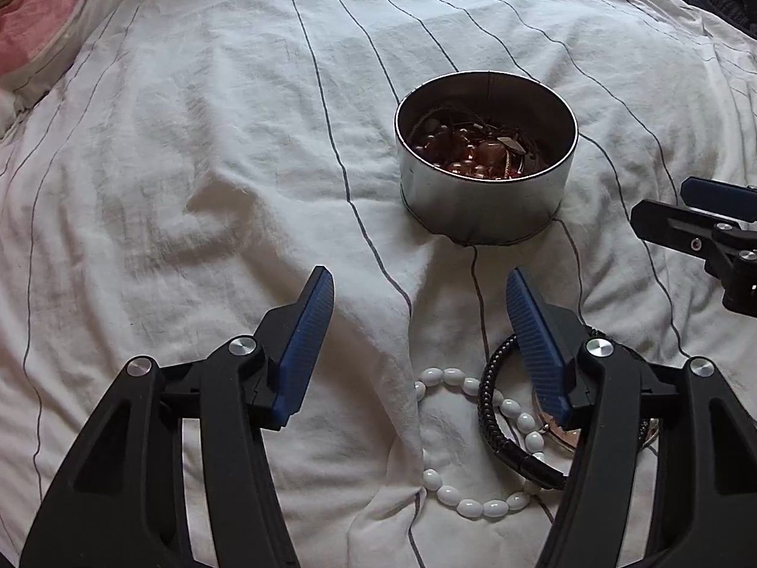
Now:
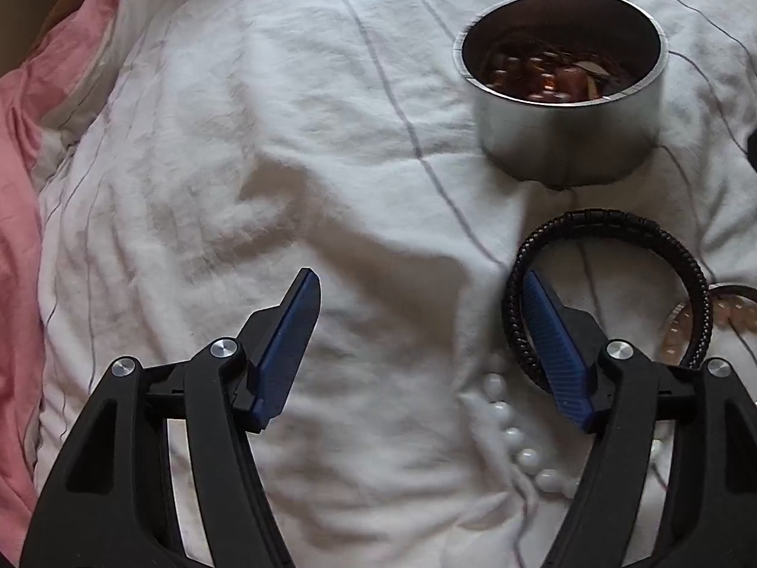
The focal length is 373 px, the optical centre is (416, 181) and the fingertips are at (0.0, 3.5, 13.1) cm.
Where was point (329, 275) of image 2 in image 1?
[259, 290]
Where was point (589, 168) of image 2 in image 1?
[492, 231]
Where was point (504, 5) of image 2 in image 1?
[444, 77]
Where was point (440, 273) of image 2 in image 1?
[359, 302]
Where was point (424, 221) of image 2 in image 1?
[348, 256]
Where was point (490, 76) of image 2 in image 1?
[420, 139]
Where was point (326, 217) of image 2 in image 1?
[265, 239]
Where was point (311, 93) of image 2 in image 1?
[263, 123]
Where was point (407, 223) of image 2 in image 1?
[333, 255]
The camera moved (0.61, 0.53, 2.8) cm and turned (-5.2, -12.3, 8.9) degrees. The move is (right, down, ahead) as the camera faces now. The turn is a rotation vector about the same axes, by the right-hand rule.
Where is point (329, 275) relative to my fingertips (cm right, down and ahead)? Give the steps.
Same point in image 1: (259, 290)
Lens distortion: too large to triangulate
Depth ≈ 13.8 cm
Right of the camera ≈ -3.4 cm
Down from the camera ≈ 3.6 cm
Offset = (right, down, depth) − fingertips = (-3.4, 3.6, 13.8) − (0.0, 3.5, 13.1) = (-3.4, 0.1, 0.7) cm
Between the fingers? maybe
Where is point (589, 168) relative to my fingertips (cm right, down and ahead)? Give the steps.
Same point in image 1: (492, 231)
Lens distortion: too large to triangulate
Depth ≈ 14.2 cm
Right of the camera ≈ 7.1 cm
Down from the camera ≈ -0.5 cm
Offset = (right, down, depth) − fingertips = (7.1, -0.5, 14.2) − (0.0, 3.5, 13.1) = (7.1, -4.0, 1.1) cm
Between the fingers? no
